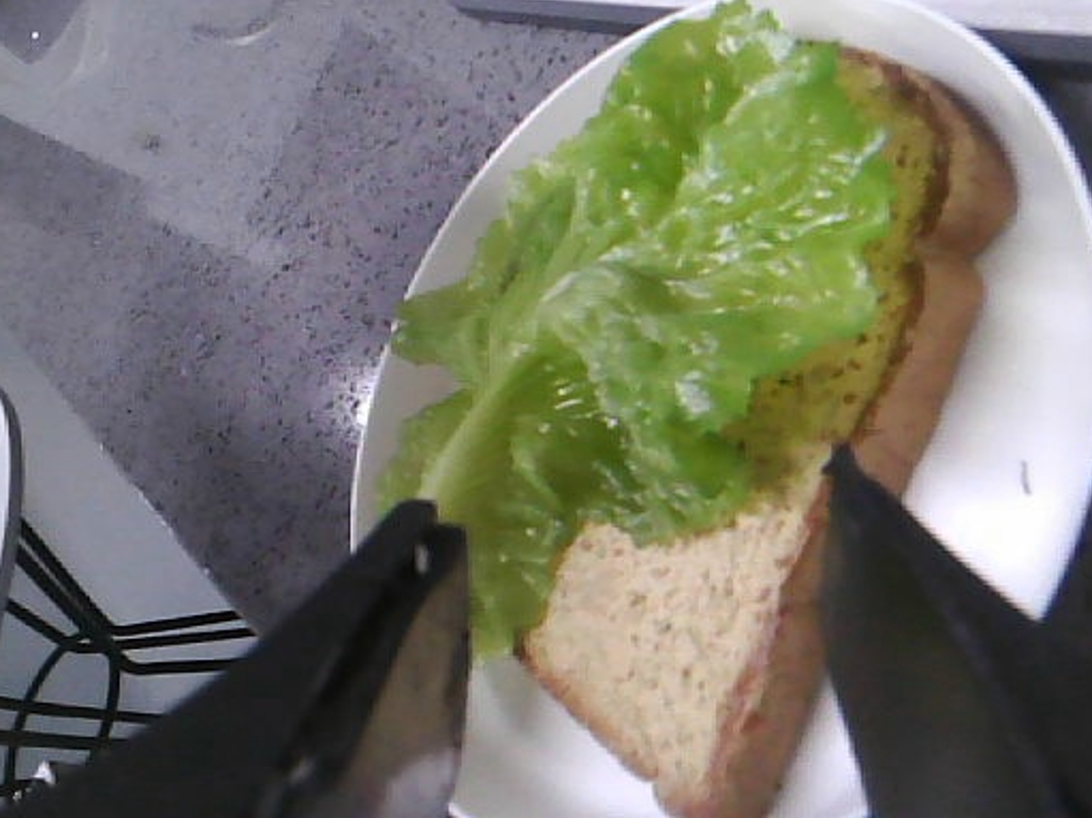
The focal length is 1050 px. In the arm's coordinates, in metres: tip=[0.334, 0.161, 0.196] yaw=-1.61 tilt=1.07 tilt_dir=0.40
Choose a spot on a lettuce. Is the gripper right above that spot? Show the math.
Lettuce: pixel (669, 261)
Going straight down, the gripper lands at: (963, 691)
Error right in the image ≈ -0.026 m
Error up in the image ≈ 0.074 m
Image right, in the arm's axes = (cos(yaw), sin(yaw)) = (cos(-1.61), sin(-1.61)) = (-0.039, -0.999)
Image up, in the arm's axes = (-sin(yaw), cos(yaw)) = (0.999, -0.039)
Move = error right × image right + error up × image up = -0.026 × (-0.039, -0.999) + 0.074 × (0.999, -0.039) = (0.075, 0.023) m
Goal = tip + move = (0.334, 0.161) + (0.075, 0.023) = (0.409, 0.184) m
Length of the move = √(0.075² + 0.023²) = 0.078 m
Lined up (within 0.02 m)? 0.078 ≥ 0.02, so no
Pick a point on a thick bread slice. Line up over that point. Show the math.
Thick bread slice: pixel (682, 648)
Going straight down, the gripper lands at: (963, 691)
Error right in the image ≈ -0.041 m
Error up in the image ≈ 0.009 m
Image right, in the arm's axes = (cos(yaw), sin(yaw)) = (cos(-1.61), sin(-1.61)) = (-0.039, -0.999)
Image up, in the arm's axes = (-sin(yaw), cos(yaw)) = (0.999, -0.039)
Move = error right × image right + error up × image up = -0.041 × (-0.039, -0.999) + 0.009 × (0.999, -0.039) = (0.011, 0.041) m
Goal = tip + move = (0.334, 0.161) + (0.011, 0.041) = (0.345, 0.202) m
Length of the move = √(0.011² + 0.041²) = 0.042 m
Lined up before the move (within 0.02 m)? 0.042 ≥ 0.02, so no
